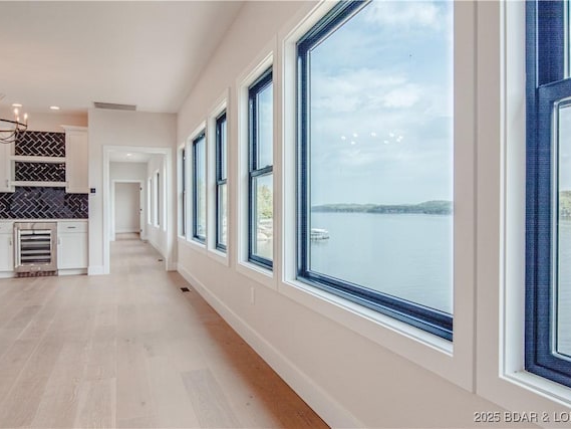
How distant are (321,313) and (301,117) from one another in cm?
122

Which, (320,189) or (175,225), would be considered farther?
(175,225)

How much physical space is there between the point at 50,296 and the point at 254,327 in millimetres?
3425

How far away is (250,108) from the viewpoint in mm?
3642

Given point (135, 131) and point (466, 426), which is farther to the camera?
point (135, 131)

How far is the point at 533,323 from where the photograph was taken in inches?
44.7

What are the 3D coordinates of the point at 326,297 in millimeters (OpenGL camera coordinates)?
(214, -432, -2150)

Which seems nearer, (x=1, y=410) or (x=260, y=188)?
(x=1, y=410)

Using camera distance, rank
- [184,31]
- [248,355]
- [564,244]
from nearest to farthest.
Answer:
[564,244], [248,355], [184,31]

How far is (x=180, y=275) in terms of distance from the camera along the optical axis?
696 centimetres

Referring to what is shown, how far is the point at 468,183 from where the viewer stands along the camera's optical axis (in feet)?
4.07

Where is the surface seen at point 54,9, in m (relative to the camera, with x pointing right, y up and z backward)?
(-1.96, 1.74, -3.59)

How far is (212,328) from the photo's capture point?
153 inches

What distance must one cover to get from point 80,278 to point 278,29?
5.64m

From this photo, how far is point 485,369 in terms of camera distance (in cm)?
117

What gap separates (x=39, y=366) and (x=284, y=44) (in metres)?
2.74

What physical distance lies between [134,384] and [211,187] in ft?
8.89

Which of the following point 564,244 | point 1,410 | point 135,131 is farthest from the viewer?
point 135,131

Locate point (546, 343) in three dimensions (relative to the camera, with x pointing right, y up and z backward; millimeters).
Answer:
(716, -352, -1122)

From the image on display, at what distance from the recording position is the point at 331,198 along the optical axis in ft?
7.78

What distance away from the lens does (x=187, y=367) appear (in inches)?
114

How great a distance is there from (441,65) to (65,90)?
592 centimetres

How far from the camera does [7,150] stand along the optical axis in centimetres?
695
